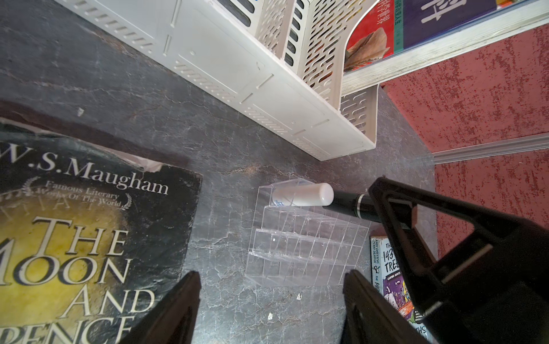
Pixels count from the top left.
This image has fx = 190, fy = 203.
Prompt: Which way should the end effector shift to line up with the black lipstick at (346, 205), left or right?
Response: right

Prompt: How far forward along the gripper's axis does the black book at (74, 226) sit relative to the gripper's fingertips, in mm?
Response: about 34 millimetres

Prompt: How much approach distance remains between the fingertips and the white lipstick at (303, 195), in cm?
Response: about 8.6 centimetres

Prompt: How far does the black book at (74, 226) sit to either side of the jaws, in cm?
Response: left 12.8 centimetres

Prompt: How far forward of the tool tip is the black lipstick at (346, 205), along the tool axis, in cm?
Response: about 7.7 centimetres

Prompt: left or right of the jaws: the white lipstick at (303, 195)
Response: right

